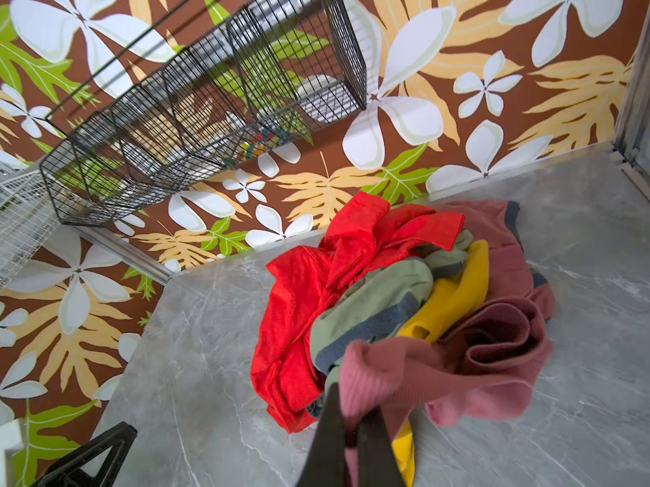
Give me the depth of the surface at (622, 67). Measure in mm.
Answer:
369
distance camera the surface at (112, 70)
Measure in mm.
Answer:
476
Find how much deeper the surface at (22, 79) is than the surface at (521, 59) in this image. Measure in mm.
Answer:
129
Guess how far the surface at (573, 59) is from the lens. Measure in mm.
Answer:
371
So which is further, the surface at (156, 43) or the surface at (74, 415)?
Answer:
surface at (74, 415)
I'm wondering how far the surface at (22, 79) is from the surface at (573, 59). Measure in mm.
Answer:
891
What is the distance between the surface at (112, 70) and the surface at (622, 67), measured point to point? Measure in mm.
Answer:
793
